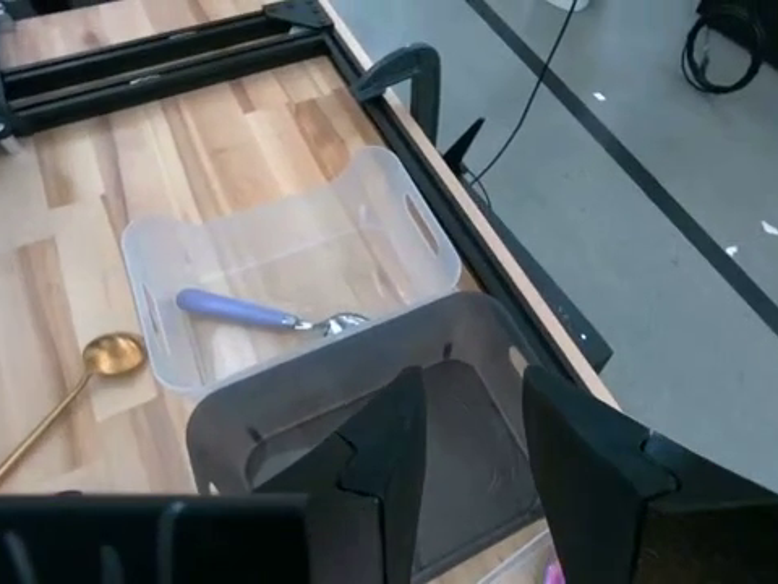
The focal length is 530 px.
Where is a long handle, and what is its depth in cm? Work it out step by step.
Pixel: (203, 302)
Opposite edges: (178, 296), (296, 326)
Apparent span = √((296 - 178)² + (326 - 296)²) = 122 px
True span ≈ 9.3 cm
Distance from the camera = focal length × true span / apparent span = 530 × 9.3 / 122 = 40.4 cm
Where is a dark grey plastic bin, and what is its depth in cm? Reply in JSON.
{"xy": [261, 420], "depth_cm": 34.1}
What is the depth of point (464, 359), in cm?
39.1
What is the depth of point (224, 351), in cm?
39.0
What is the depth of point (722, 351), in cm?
136.6
